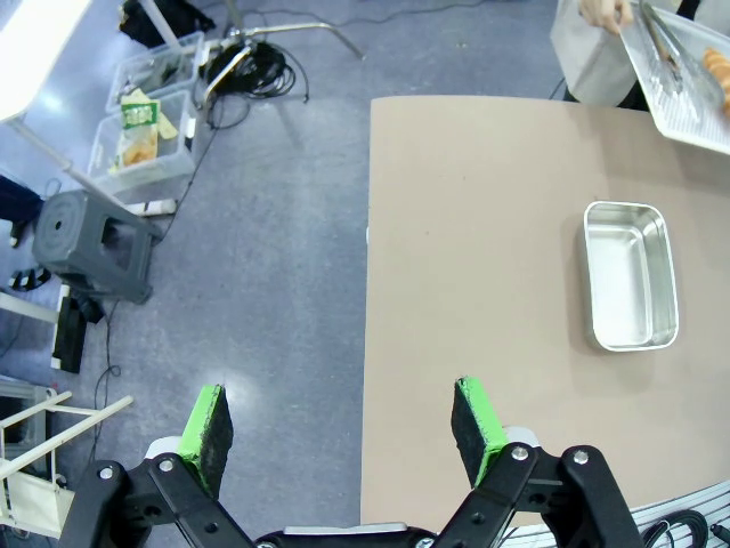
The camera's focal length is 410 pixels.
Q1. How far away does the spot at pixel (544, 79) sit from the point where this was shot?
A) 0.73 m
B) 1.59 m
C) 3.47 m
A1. B) 1.59 m

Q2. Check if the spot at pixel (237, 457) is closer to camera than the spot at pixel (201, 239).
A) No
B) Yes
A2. B) Yes

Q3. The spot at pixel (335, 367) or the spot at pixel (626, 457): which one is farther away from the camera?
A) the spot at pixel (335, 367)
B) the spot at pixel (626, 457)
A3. A) the spot at pixel (335, 367)

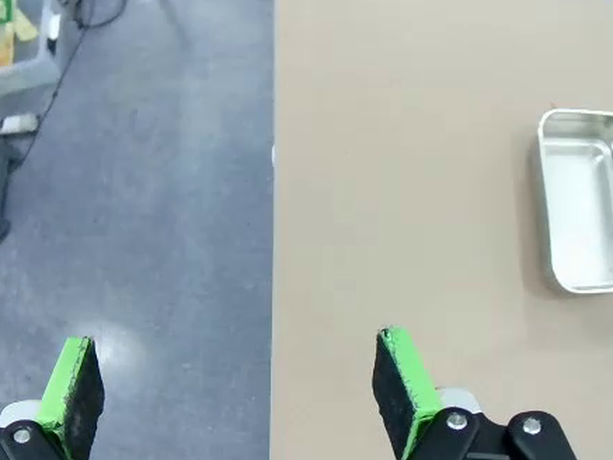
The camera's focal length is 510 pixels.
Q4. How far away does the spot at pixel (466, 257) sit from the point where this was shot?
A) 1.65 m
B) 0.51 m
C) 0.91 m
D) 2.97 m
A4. B) 0.51 m

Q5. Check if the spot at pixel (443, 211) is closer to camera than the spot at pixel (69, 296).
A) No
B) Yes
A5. B) Yes

